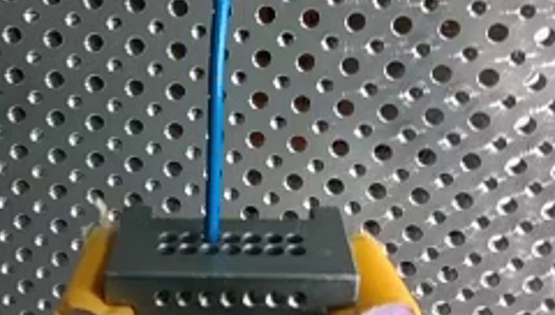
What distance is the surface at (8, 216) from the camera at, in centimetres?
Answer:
36.0
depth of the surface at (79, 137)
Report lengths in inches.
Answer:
13.6
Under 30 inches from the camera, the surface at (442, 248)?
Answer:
Yes
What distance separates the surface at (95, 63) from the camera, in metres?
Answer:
0.326
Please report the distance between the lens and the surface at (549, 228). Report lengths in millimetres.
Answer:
342
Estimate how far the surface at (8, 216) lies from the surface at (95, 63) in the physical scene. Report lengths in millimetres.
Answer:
101
